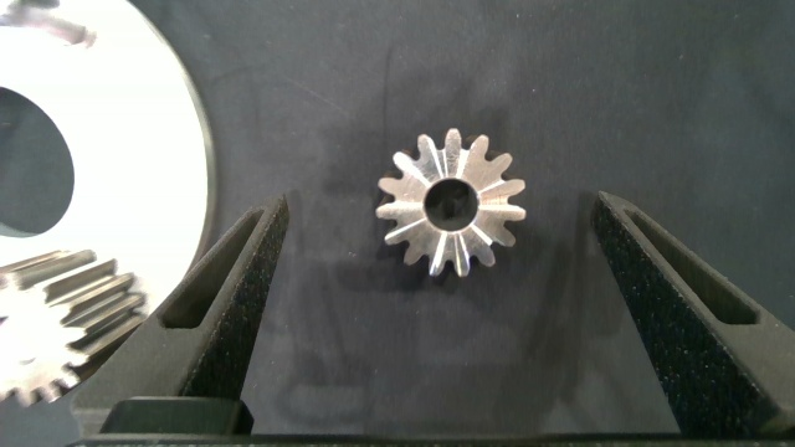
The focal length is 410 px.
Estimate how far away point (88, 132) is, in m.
0.130
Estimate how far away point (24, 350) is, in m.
0.116
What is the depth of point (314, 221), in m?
0.141
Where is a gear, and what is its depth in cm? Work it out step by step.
Location: (451, 210)
Edge pixels: (448, 260), (454, 129)
Span in the image = sqrt((454 - 448)^2 + (260 - 129)^2) = 131 px
Physical span: about 3.7 cm
Distance from the camera = focal length * physical span / span in the image = 410 * 3.7 / 131 = 11.6 cm
